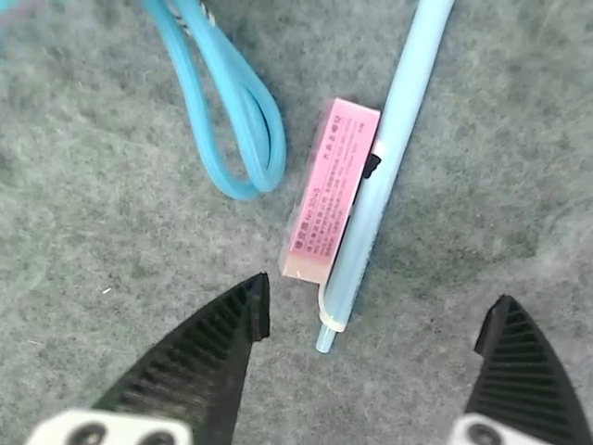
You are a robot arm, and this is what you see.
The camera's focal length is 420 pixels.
[request] Compute the norm of the vector from the light blue pen near (384, 158) to the pink eraser near (331, 190). Answer in mm. Roughly is fine.
[reply] 21
[request] To grasp the pink eraser near (331, 190), what opening width is needed in mm? Roughly is fine.
[reply] 16
[request] how long the pink eraser near (331, 190) is in mm? Roughly is fine.
[reply] 59
